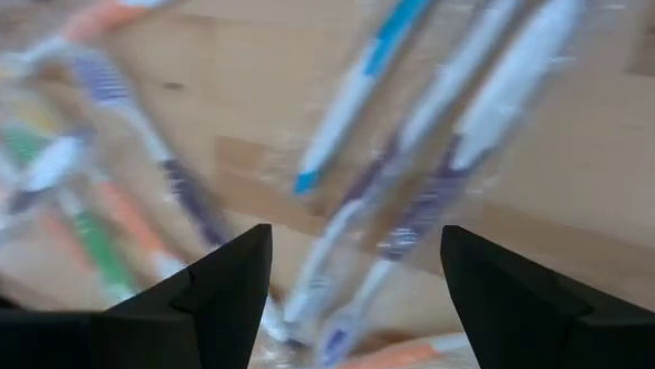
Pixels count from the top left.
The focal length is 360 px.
**Question:** Sweeping your eyes left to right across the picture, which one do you see second, the orange accent @ (108,13) or the blue-bristled toothbrush @ (306,300)?
**Answer:** The blue-bristled toothbrush.

**Question:** When swapping the blue-bristled toothbrush @ (306,300) and the orange accent @ (108,13), which object travels toward the left of the frame: the orange accent @ (108,13) or the blue-bristled toothbrush @ (306,300)?
**Answer:** The blue-bristled toothbrush.

**Question:** A curtain is raised over the photo from its bottom edge. Which of the orange accent @ (108,13) or the blue-bristled toothbrush @ (306,300) gets covered first?
**Answer:** The blue-bristled toothbrush.

